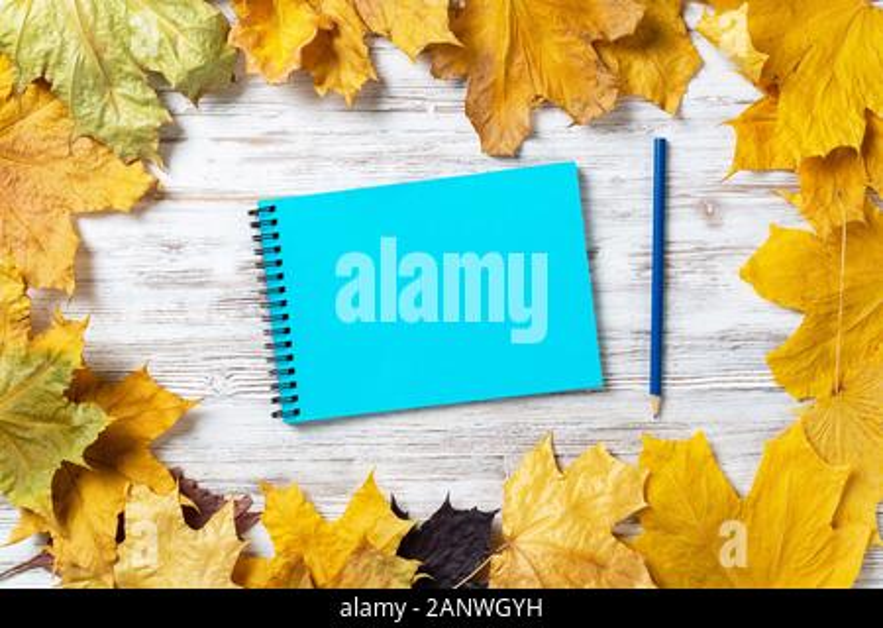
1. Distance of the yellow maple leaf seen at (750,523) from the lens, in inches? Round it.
44
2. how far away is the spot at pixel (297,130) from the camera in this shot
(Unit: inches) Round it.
44
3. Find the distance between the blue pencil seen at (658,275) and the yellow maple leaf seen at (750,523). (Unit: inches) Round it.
6
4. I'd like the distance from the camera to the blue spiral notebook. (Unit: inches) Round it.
44
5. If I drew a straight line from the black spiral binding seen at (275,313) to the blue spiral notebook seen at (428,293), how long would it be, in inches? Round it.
4
